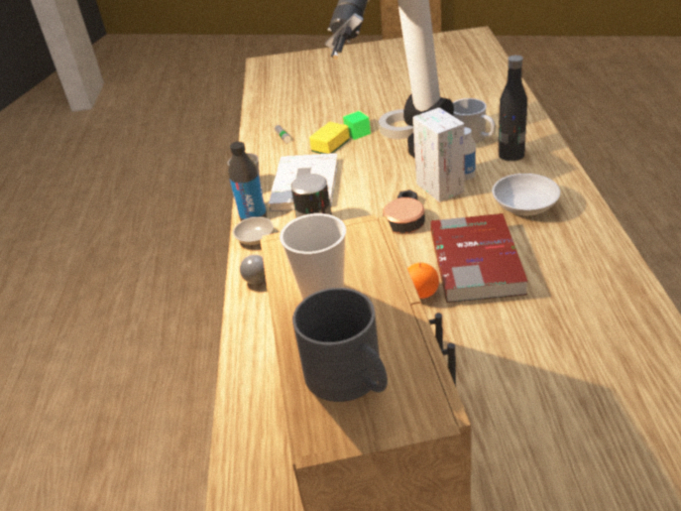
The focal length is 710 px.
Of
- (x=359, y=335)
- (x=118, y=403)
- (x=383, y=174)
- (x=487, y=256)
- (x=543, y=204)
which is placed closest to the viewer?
(x=359, y=335)

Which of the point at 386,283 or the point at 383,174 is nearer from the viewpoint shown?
the point at 386,283

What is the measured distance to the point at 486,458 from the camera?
997mm

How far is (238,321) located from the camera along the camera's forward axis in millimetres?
1275

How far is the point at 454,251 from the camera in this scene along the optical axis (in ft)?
4.32

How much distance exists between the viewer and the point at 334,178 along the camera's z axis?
161.6cm

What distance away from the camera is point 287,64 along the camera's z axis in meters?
2.17

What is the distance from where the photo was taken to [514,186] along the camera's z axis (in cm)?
148.8

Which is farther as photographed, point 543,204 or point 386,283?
point 543,204

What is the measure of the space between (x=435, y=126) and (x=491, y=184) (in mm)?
204

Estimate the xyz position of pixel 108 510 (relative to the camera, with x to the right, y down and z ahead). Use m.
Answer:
(-0.615, 0.675, 1.895)

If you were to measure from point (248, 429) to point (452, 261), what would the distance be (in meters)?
0.48

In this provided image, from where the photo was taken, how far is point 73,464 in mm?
2025

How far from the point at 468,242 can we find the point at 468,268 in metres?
0.08

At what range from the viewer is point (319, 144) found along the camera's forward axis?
169.7 centimetres

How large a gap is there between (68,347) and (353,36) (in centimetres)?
161.7

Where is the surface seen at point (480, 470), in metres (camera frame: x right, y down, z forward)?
(0.192, 0.296, 0.983)
